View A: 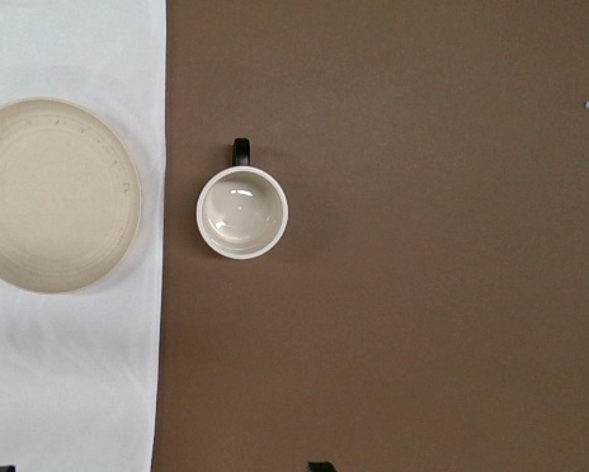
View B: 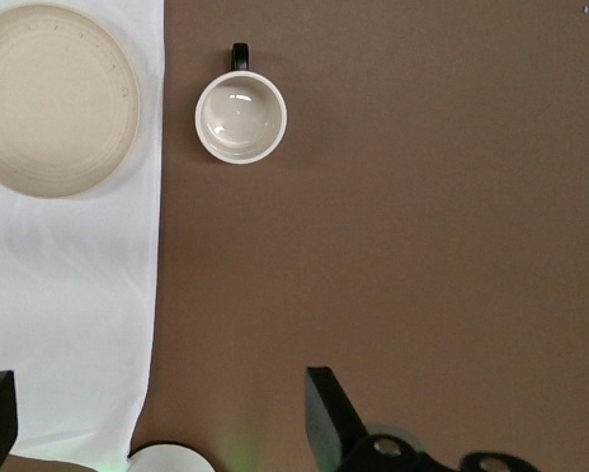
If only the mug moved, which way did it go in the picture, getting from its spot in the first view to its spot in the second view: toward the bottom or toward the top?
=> Toward the top.
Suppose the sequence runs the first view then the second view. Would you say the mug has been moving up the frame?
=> Yes.
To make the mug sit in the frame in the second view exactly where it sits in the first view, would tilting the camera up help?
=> Yes.
